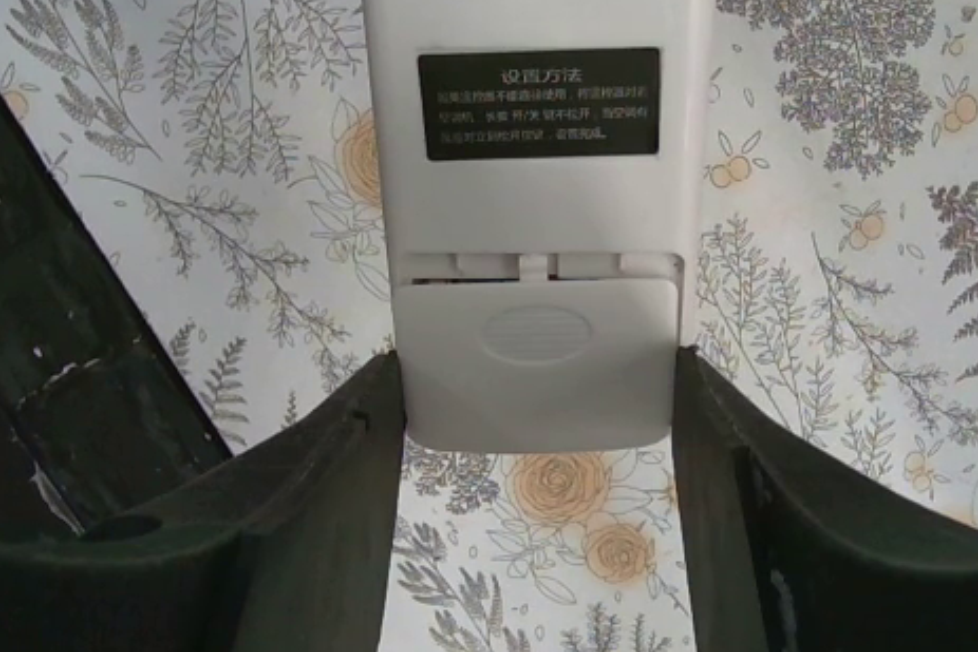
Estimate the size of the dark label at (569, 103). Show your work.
Physical span ≈ 3.6 cm
Opposite edges: (422, 108), (659, 100)
Span in pixels = √((659 − 422)² + (108 − 100)²) = 237 px
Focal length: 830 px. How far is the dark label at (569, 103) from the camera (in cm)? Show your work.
Depth = focal length × physical span / span in pixels = 830 × 3.6 / 237 = 12.6 cm
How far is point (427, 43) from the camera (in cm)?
12.4
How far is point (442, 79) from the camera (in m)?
0.127
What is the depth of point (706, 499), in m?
0.109
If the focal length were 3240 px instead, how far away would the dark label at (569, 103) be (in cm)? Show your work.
Depth = focal length × physical span / span in pixels = 3240 × 3.6 / 237 = 49.2 cm
